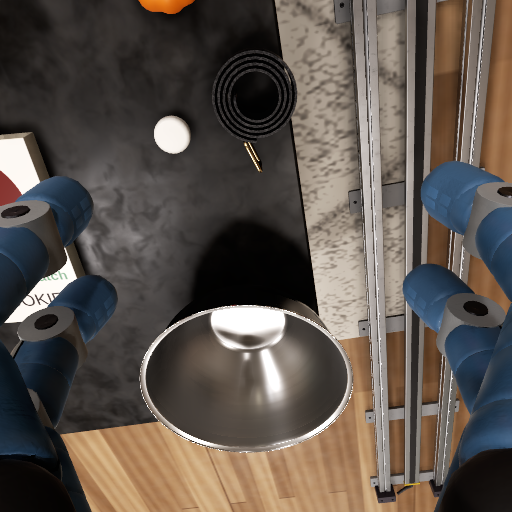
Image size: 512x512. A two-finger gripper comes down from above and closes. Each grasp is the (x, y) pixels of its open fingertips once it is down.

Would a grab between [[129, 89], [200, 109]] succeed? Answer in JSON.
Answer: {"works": false, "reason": "misses"}

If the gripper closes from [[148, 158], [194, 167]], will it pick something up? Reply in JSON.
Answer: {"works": false, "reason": "misses"}

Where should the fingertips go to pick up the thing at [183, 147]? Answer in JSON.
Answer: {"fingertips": [[149, 116], [197, 149]]}

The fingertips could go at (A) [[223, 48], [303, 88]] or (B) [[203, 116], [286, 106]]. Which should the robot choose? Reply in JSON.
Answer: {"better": "A", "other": "finger_hits_object"}

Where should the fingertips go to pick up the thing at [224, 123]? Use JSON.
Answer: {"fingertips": [[207, 89], [280, 132]]}

